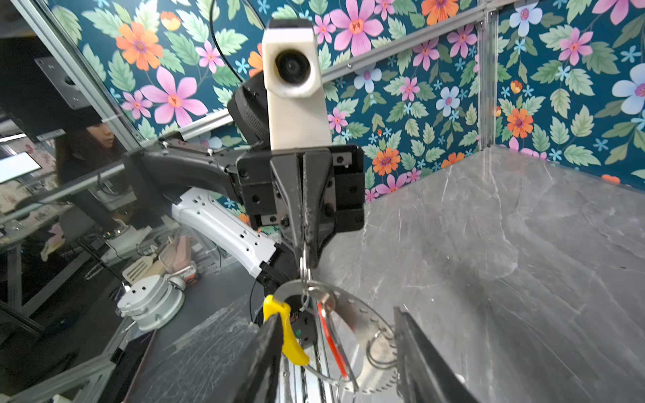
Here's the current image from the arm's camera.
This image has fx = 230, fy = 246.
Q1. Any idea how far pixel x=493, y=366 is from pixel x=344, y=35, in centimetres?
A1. 72.9 cm

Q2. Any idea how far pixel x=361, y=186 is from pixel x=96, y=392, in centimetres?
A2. 74.9 cm

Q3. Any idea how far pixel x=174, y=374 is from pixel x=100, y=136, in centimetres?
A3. 62.3 cm

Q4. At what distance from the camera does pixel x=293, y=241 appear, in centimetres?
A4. 12.1 cm

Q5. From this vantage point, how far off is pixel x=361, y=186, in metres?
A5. 0.200 m

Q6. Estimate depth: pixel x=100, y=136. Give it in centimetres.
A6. 63.4 cm

